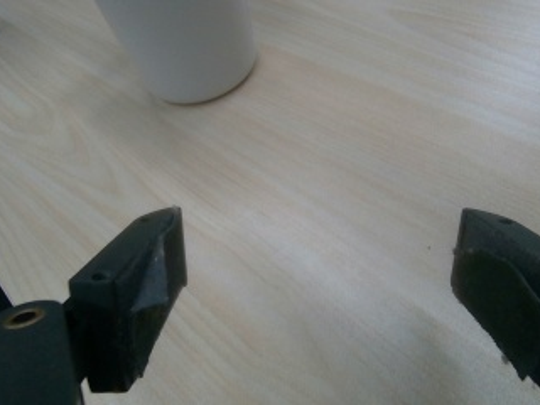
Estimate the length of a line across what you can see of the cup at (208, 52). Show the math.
Actual span ≈ 7.0 cm
Edge pixels: (127, 52), (257, 52)
Span in the image = 257 - 127 = 130 px
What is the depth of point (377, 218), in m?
0.150
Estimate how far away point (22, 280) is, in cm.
16.1
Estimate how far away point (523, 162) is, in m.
0.154
